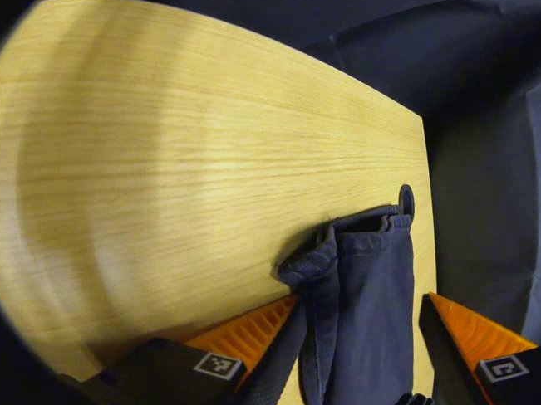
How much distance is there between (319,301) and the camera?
0.143 meters

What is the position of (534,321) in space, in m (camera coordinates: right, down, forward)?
(0.427, 0.263, 0.246)

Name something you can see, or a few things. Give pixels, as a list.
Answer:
- cuffs [361, 236]

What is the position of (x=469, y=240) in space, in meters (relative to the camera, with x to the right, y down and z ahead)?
(0.312, 0.076, 0.335)

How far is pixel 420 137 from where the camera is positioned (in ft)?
1.198

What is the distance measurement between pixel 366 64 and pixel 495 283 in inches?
20.77

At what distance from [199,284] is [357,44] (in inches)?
20.76

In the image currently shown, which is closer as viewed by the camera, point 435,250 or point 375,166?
point 375,166

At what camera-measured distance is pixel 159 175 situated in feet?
0.351

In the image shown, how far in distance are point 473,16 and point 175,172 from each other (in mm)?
522

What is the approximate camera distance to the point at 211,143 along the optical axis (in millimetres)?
124

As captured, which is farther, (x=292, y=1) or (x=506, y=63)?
(x=292, y=1)

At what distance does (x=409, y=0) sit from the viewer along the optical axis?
27.9 cm

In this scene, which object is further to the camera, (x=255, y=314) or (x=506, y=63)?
(x=506, y=63)

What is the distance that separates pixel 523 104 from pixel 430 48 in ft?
0.690

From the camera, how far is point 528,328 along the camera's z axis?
0.254m

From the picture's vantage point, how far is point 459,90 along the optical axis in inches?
12.68

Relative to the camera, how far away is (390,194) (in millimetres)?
263
